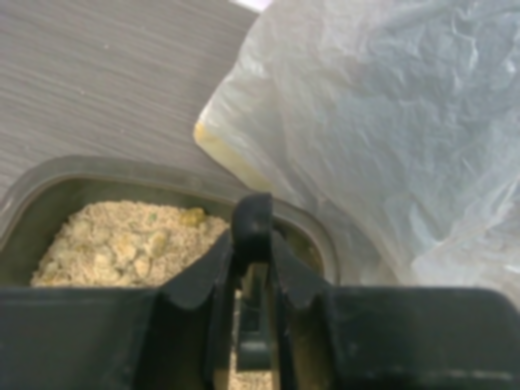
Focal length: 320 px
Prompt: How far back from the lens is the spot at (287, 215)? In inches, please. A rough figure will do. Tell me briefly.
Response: 8 inches or so.

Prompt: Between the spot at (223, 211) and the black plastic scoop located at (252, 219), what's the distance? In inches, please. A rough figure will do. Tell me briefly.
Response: It's about 7 inches.

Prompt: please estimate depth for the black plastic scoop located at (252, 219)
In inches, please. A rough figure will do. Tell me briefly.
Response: That's 4 inches.

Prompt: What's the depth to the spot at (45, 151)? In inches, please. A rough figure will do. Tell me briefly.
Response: 12 inches.

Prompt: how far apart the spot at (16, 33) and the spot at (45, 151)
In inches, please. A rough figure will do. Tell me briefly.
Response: My estimate is 6 inches.

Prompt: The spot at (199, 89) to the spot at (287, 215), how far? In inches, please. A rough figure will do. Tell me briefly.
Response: Just about 9 inches.

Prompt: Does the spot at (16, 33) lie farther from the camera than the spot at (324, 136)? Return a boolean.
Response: True

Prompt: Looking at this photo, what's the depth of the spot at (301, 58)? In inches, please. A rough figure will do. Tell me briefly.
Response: Around 7 inches.

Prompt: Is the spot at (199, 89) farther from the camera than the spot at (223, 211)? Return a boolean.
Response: True

